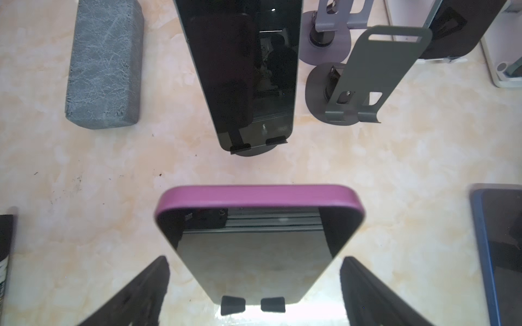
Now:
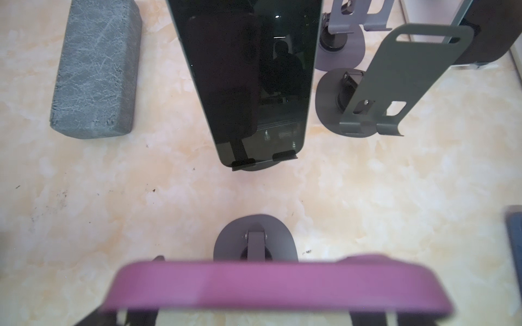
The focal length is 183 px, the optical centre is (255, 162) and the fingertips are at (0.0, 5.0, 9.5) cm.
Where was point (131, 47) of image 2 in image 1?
[136, 44]
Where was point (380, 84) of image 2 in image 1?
[359, 77]
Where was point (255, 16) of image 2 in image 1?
[248, 17]
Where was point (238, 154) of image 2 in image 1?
[235, 140]
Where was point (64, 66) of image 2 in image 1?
[75, 62]
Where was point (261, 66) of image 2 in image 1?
[256, 62]
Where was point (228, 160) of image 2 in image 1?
[227, 145]
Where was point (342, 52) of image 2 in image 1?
[330, 47]
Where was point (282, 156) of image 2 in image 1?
[274, 140]
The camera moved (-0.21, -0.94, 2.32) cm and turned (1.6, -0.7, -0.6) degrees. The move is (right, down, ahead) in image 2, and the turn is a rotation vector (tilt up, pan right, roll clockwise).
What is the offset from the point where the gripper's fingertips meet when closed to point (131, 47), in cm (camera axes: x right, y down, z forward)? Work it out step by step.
In image 1: (136, 44)
Lens distortion: small
With the camera's turn undone = (136, 44) rotated by (-1.6, 0.7, 0.6) degrees = (142, 51)
Shift in x = 142 - 131 = 11 px
Pixels from centre = 142 - 255 = -113 px
Depth = (focal length * move right - pixels from centre * move ahead) / shift = (183 * (-0.21) - (-113) * 2.32) / 11 = (-38.43 - (-262.16)) / 11 = 223.73 / 11 = 20.3 cm
Right of the camera ≈ -13.7 cm
Down from the camera ≈ -12.0 cm
Offset = (right, down, depth) - fingertips = (-13.7, -12.0, 20.3) - (0.0, 5.0, 9.5) = (-13.7, -17.0, 10.8) cm
Between the fingers? no
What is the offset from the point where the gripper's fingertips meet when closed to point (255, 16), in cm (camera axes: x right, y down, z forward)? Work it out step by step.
In image 1: (248, 17)
Lens distortion: small
With the camera's turn undone = (248, 17) rotated by (-1.6, 0.7, 0.6) degrees = (252, 25)
Shift in y = 25 - 16 = 9 px, too small to triangulate
Depth by eye ≈ 8.5 cm
Right of the camera ≈ 0.0 cm
Down from the camera ≈ -6.4 cm
Offset = (right, down, depth) - fingertips = (0.0, -6.4, 8.5) - (0.0, 5.0, 9.5) = (0.0, -11.4, -1.0) cm
Between the fingers? no
